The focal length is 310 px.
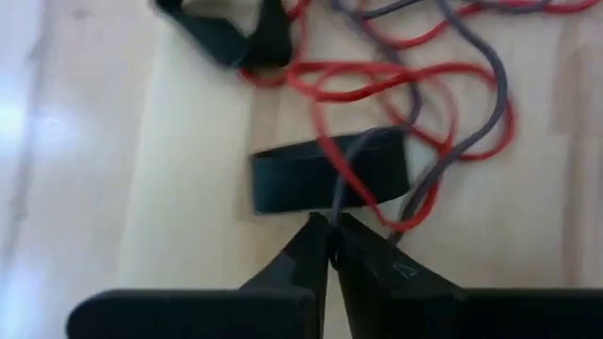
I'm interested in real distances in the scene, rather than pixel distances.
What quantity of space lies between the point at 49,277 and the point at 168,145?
7.0 cm

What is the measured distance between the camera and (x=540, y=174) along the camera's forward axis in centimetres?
10.5

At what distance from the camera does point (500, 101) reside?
0.108 metres

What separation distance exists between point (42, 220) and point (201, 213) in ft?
0.218

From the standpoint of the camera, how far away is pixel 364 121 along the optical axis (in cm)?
11.2

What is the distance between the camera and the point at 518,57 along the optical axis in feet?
0.357

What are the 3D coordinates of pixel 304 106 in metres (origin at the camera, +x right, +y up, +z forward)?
(0.000, 0.025, 0.115)

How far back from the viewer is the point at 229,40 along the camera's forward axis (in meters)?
0.104

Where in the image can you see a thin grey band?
(340, 188)

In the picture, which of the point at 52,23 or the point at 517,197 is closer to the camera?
the point at 517,197

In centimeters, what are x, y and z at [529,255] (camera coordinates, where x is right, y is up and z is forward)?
(7.7, -2.9, 10.4)

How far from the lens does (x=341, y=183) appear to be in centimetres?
9.4

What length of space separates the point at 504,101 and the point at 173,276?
0.449 ft

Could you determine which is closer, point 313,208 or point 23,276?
point 313,208

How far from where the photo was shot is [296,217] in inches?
4.40

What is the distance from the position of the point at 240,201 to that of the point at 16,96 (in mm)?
107

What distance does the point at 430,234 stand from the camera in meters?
0.107
